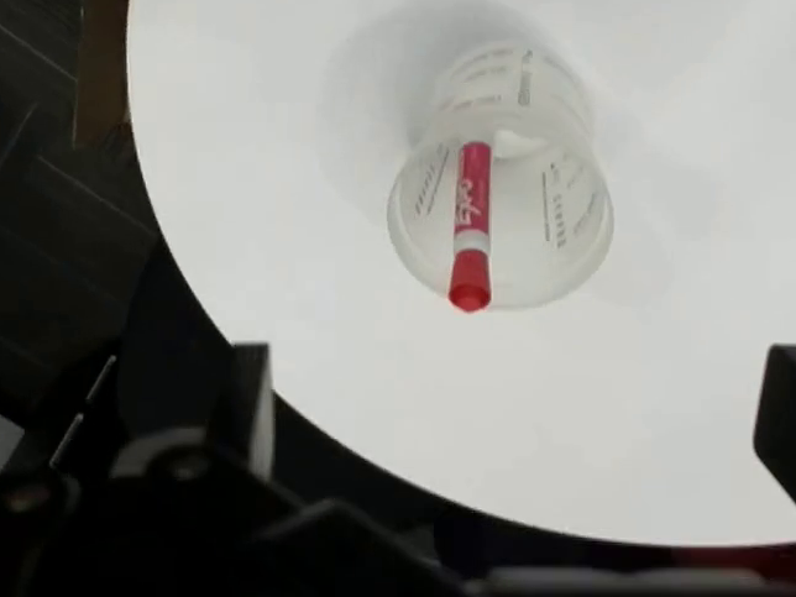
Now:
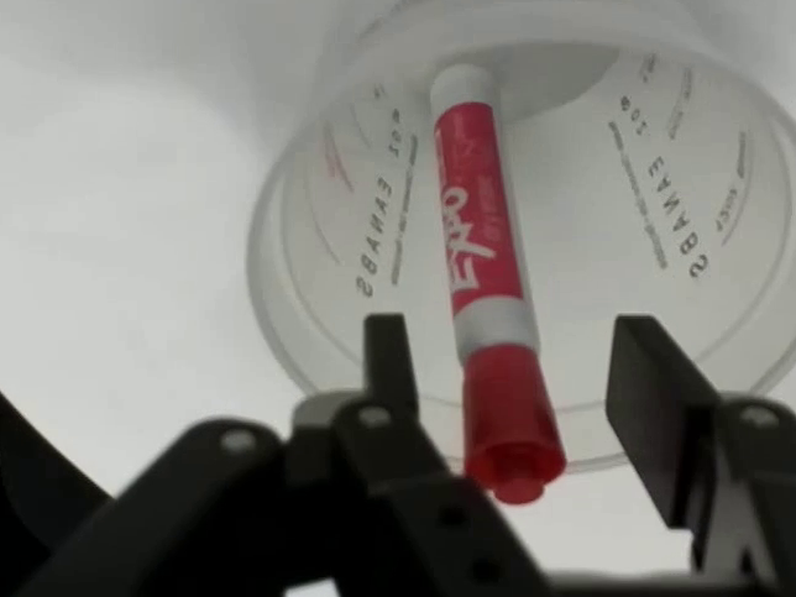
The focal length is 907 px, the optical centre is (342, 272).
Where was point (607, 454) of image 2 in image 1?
[511, 304]
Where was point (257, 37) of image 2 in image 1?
[363, 98]
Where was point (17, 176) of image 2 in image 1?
[225, 162]
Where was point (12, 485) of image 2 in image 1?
[125, 397]
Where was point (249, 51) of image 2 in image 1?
[358, 105]
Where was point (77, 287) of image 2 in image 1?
[246, 227]
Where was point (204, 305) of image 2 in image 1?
[317, 242]
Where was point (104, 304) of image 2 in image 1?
[260, 238]
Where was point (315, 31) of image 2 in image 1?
[394, 97]
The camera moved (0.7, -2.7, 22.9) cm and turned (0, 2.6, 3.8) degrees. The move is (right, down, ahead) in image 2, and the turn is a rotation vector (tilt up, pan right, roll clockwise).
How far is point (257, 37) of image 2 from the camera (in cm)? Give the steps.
Same point in image 1: (363, 98)
Lens distortion: small
Corrected for the turn = (363, 98) rotated by (0, -2.6, -3.8) degrees = (310, 98)
Shift in y = 98 - 37 = 61 px
Pixels from centre = 98 - 272 = -174 px
Depth = (focal length * move down - pixels from centre * move ahead) / shift = (907 * (-2.7) - (-174) * 22.9) / 61 = (-2448.9 - (-3984.6)) / 61 = 1535.7 / 61 = 25.2 cm
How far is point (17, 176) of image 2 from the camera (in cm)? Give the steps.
Same point in image 1: (225, 162)
Lens distortion: small
Corrected for the turn = (225, 162) rotated by (0, -2.6, -3.8) degrees = (176, 171)
Shift in x = 176 - 17 = 159 px
Pixels from centre = 176 - 342 = -166 px
Depth = (focal length * move right - pixels from centre * move ahead) / shift = (907 * 0.7 - (-166) * 22.9) / 159 = (634.9 - (-3801.4)) / 159 = 4436.3 / 159 = 27.9 cm
